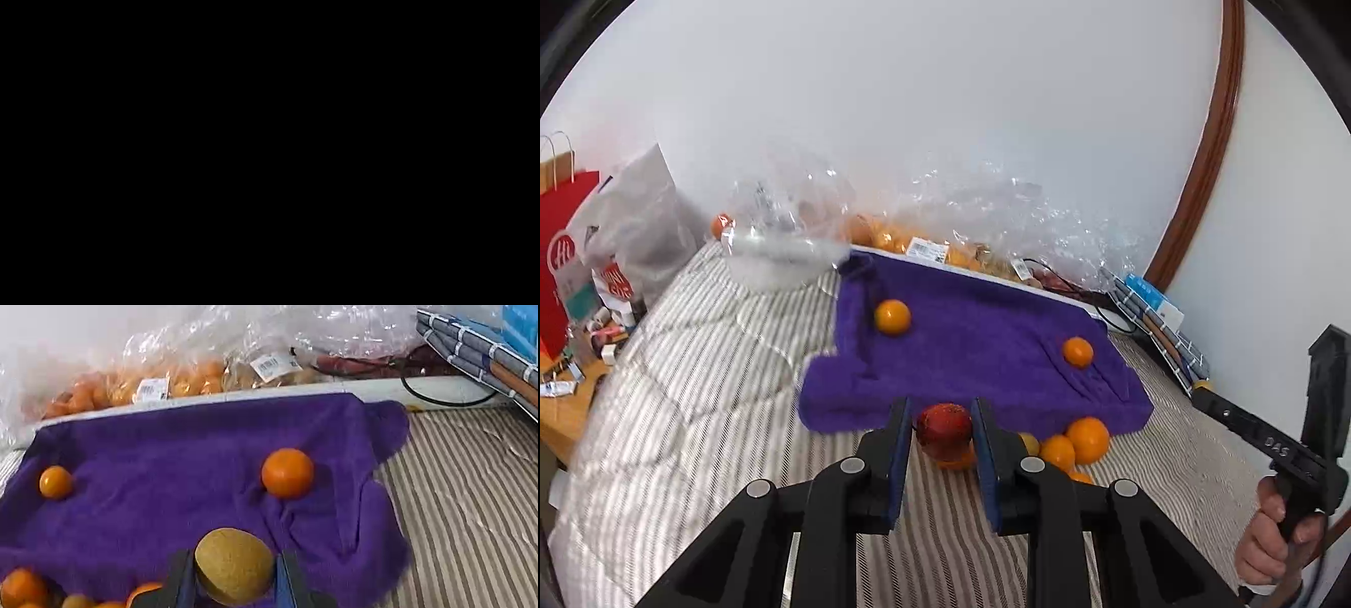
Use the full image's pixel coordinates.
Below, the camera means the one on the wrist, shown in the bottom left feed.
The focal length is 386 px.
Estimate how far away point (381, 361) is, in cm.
38.5
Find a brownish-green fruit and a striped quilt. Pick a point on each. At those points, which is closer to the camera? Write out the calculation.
Brownish-green fruit: pixel (234, 566), depth ≈ 10.8 cm
Striped quilt: pixel (508, 601), depth ≈ 17.8 cm
Compare the depths: 10.8 < 17.8
Closer: brownish-green fruit
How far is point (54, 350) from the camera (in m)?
0.569
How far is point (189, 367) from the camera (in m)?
0.471
